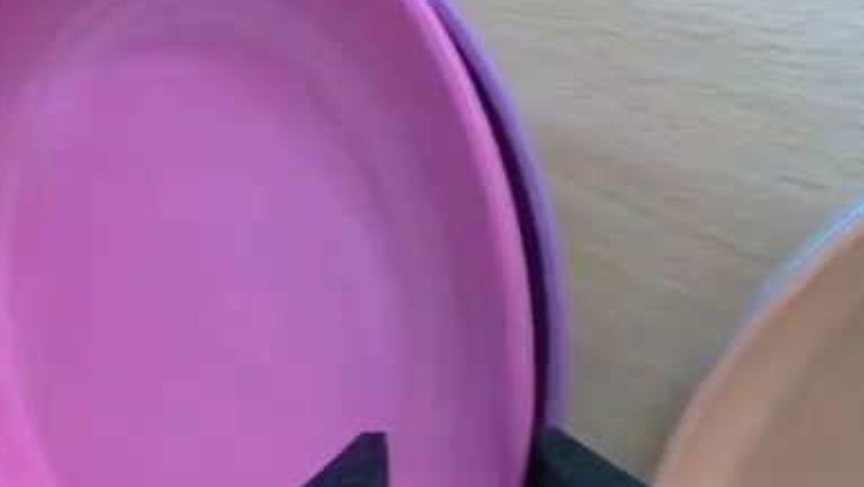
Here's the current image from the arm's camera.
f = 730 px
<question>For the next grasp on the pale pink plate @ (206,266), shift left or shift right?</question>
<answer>I'd say left.</answer>
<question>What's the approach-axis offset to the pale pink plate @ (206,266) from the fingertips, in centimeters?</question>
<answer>Looks like 6.4 cm.</answer>
